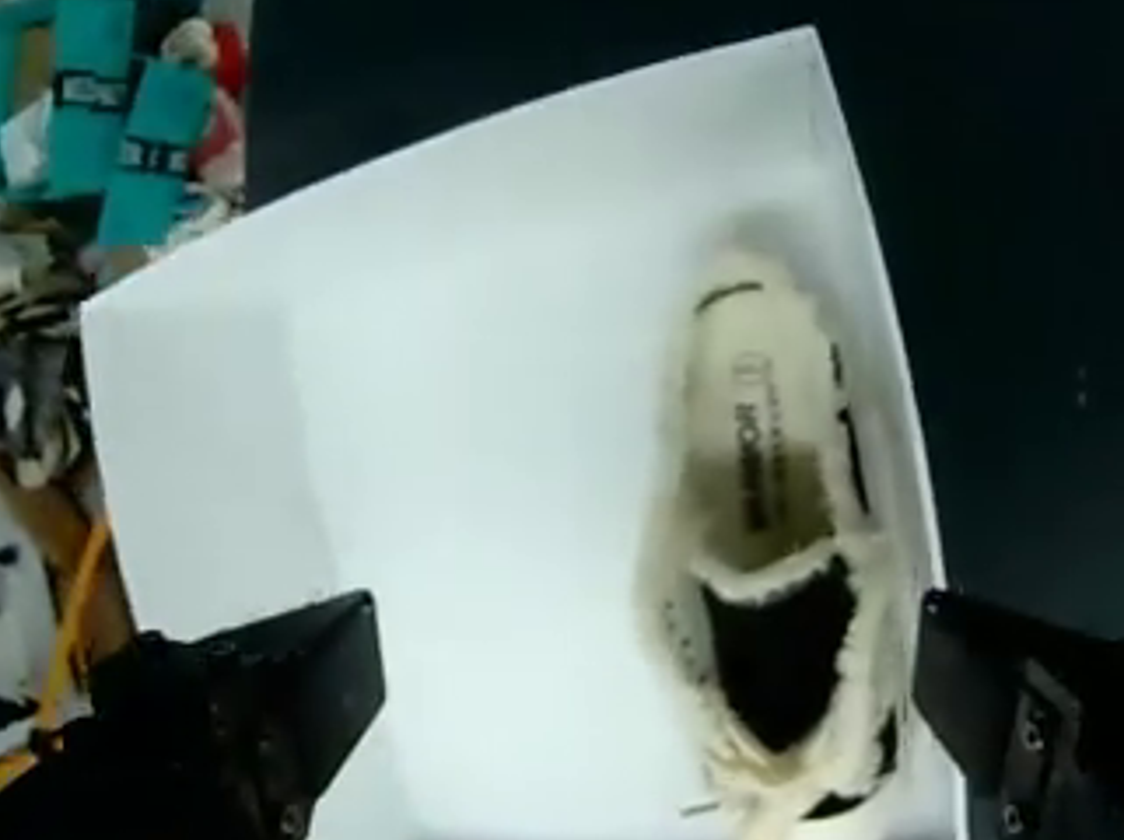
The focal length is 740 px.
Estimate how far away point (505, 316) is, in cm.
34.1
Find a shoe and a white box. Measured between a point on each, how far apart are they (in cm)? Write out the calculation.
Shoe: at (768, 572), depth ≈ 22.6 cm
White box: at (386, 383), depth ≈ 35.7 cm
Gap in the image plane ≈ 17.7 cm
Depth gap = 35.7 - 22.6 = 13.1 cm
Total distance = √(gap in the image plane² + depth gap²) = √(17.7² + 13.1²) = 22.0 cm
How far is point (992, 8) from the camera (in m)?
0.284
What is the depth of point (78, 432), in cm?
121.9
